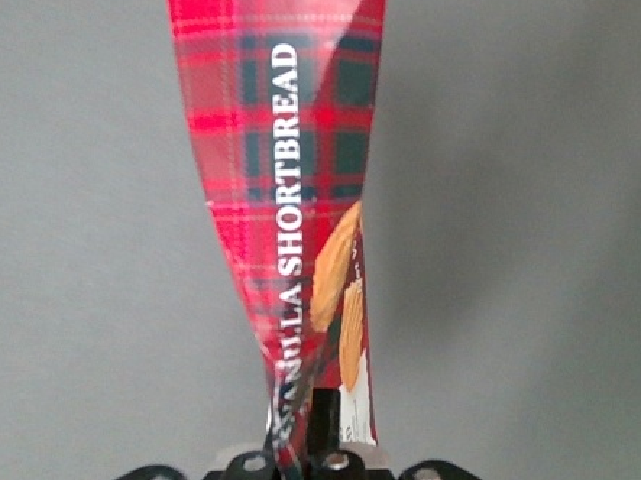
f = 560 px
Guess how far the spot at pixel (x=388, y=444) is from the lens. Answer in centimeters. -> 39.4cm.
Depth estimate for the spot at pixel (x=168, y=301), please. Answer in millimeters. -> It's about 366mm away.
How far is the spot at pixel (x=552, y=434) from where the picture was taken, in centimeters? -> The depth is 40.4cm.
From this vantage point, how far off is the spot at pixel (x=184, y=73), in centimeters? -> Depth: 11.0cm.
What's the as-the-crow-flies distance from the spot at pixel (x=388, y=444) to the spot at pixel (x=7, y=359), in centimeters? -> Straight line: 25.8cm.
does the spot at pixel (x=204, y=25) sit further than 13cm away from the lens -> no
